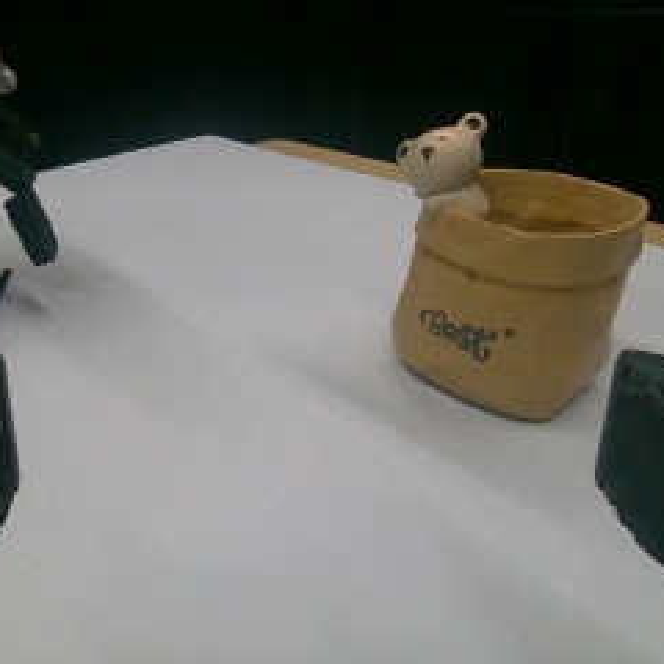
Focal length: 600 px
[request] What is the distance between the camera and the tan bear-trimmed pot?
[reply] 8.5 inches
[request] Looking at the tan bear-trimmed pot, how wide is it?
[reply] 2.9 inches
